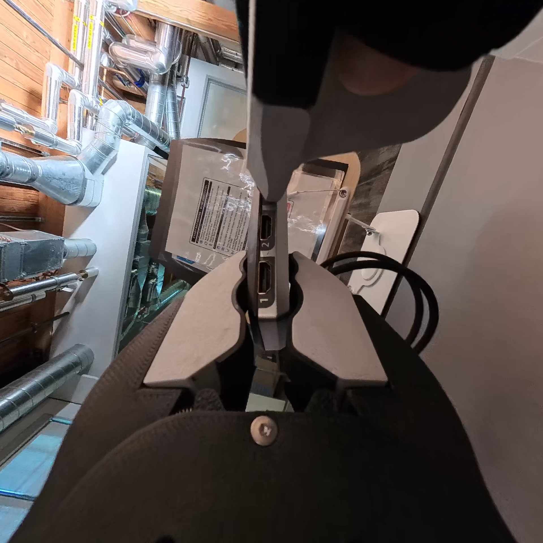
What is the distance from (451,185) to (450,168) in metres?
0.033

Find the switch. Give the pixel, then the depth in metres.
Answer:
(268, 282), 0.096 metres

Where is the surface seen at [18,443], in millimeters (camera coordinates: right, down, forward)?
(-2584, 1756, 2325)

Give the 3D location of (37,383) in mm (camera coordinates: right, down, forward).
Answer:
(-2309, 1102, 2251)

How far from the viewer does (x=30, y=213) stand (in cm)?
248.6

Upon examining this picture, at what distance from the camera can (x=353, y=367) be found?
0.222 ft

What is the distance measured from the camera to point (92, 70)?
2.100m

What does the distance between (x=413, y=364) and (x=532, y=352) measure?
21.3 cm

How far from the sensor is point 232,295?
0.309 feet

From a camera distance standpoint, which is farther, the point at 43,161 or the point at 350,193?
the point at 43,161

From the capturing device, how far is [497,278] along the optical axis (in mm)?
230

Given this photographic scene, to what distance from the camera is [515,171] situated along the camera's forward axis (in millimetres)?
242

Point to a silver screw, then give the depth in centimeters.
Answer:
(264,431), 5.2 centimeters

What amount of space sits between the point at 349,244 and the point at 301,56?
104.20 inches

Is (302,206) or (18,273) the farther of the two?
(18,273)

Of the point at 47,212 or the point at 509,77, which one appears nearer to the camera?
the point at 509,77

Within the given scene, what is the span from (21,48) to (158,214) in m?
3.111

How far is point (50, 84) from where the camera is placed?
1976 mm

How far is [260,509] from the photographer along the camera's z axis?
39mm
